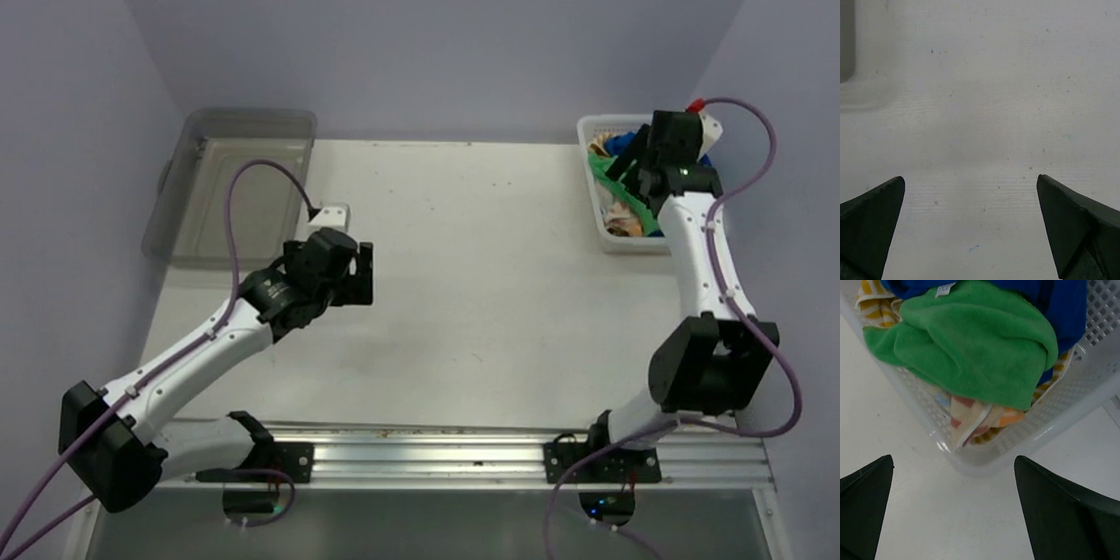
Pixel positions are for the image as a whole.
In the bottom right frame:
Counting only the direction the gripper points, the green towel at (981, 342) is ahead of the jaw tips by 127 millimetres.
With the gripper as reference, the green towel at (981, 342) sits to the right.
Right now, the basket at (1105, 366) is 236 millimetres from the gripper tips.
